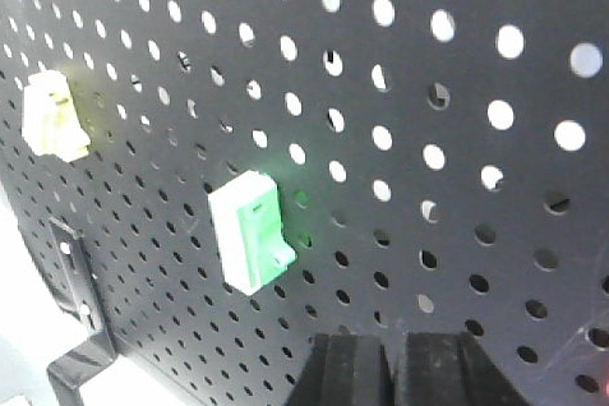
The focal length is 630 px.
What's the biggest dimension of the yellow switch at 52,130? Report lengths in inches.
1.5 in

